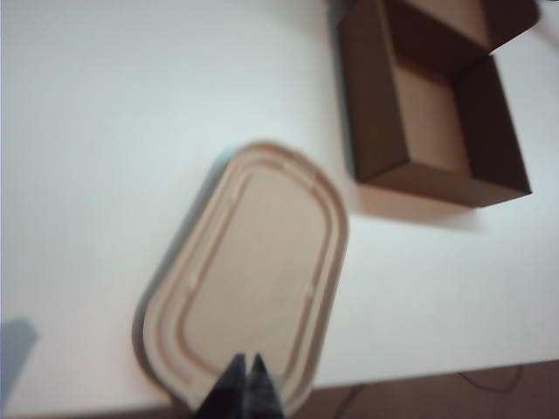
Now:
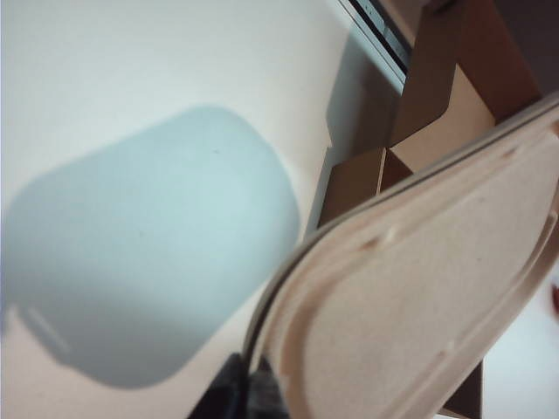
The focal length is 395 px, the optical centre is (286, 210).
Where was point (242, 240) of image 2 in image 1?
[290, 103]
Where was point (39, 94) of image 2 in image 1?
[98, 22]
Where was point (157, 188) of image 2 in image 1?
[211, 75]
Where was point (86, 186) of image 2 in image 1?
[162, 86]
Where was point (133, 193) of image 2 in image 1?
[196, 84]
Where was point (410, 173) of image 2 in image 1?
out of view
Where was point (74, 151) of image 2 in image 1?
[142, 61]
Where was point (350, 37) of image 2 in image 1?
out of view
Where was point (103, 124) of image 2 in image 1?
[151, 34]
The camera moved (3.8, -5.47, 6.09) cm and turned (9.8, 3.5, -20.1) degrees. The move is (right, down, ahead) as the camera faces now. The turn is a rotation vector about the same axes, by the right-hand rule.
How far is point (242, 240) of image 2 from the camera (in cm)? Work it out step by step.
In image 1: (290, 103)
Lens distortion: small
Without the rotation = (290, 103) rotated by (-9.8, -3.5, 20.1) degrees = (290, 175)
Parallax in y = 175 - 240 = -65 px
Pixels from centre = 175 - 210 = -35 px
Depth = (focal length * move down - pixels from centre * move ahead) / parallax = (395 * (-5.47) - (-35) * 6.09) / (-65) = (-2160.65 - (-213.15)) / (-65) = -1947.5 / (-65) = 30.0 cm
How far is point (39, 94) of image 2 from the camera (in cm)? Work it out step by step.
In image 1: (98, 22)
Lens distortion: small
Without the rotation = (98, 22) rotated by (-9.8, -3.5, 20.1) degrees = (145, 42)
Parallax in x = 145 - 39 = 106 px
Pixels from centre = 145 - 286 = -141 px
Depth = (focal length * move right - pixels from centre * move ahead) / parallax = (395 * 3.8 - (-141) * 6.09) / 106 = (1501 - (-858.69)) / 106 = 2359.69 / 106 = 22.3 cm
